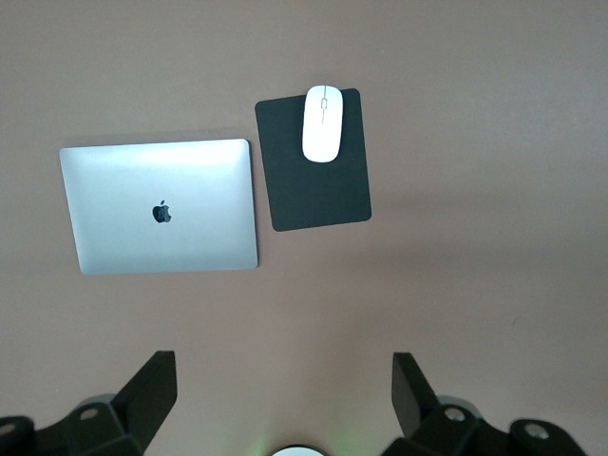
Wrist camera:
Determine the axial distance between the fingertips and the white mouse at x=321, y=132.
Around 404 mm forward.
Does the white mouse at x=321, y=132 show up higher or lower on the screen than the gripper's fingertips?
The white mouse at x=321, y=132 is higher in the picture.
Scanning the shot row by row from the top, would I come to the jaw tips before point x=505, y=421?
Yes.
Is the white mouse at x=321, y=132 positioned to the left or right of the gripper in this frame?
Right, no doubt.
